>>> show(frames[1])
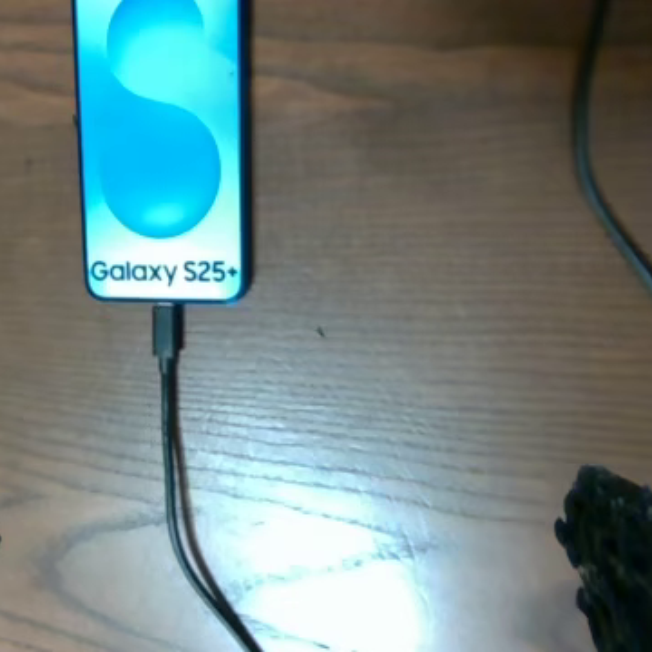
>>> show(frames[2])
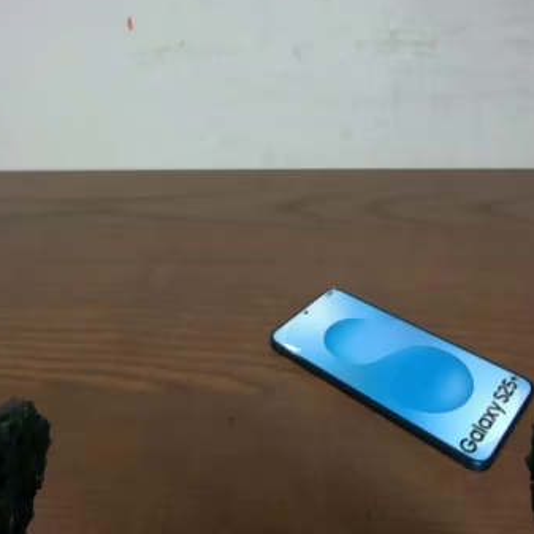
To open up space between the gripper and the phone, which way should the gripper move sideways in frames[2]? left
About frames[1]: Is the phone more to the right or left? left
